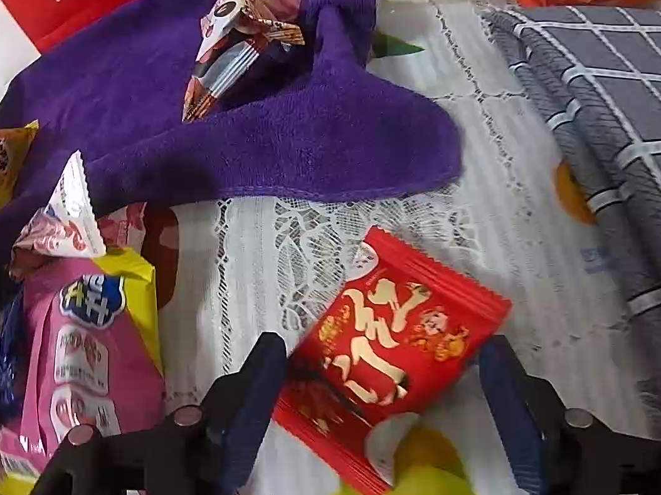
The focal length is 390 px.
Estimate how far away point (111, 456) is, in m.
0.06
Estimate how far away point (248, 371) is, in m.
0.09
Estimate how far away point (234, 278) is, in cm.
14.3
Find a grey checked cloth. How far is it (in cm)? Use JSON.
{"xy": [638, 92], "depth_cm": 13.0}
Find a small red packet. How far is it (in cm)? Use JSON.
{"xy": [401, 332], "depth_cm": 11.1}
